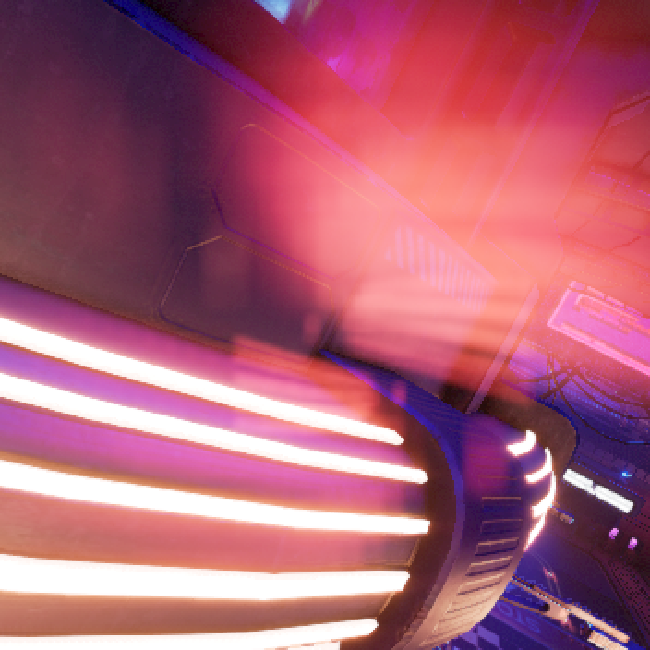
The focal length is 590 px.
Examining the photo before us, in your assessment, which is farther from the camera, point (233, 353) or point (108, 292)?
point (233, 353)

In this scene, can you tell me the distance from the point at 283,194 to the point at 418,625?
1235 mm

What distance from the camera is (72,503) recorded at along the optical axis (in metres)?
0.99

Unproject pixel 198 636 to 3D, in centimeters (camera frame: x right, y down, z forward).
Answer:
(-26, 65, 121)

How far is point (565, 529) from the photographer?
43.2 metres

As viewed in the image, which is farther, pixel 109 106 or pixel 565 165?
pixel 565 165

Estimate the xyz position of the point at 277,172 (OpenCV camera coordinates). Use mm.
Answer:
(-123, -412, 1672)

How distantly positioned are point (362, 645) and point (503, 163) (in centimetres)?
210

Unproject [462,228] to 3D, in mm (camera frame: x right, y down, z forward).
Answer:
(649, -442, 2752)

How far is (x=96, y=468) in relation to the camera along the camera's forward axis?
1009mm

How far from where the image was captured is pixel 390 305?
2.17m

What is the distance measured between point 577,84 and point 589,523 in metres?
47.3

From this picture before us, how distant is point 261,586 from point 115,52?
48.1 inches

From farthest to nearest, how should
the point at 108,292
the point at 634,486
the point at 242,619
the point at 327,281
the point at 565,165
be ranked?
1. the point at 634,486
2. the point at 565,165
3. the point at 327,281
4. the point at 108,292
5. the point at 242,619

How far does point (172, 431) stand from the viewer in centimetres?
110

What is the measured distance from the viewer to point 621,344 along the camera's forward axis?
22.3 meters

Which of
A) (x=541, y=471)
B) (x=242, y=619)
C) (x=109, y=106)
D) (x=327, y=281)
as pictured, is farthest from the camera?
(x=541, y=471)

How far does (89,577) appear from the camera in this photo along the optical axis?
1.01 m

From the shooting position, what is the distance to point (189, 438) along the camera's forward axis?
3.70ft

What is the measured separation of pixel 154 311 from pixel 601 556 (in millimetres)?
46604

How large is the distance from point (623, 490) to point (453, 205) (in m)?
22.6

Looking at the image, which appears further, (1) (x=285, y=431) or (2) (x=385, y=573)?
(2) (x=385, y=573)

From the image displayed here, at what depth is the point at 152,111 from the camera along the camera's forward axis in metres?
1.48
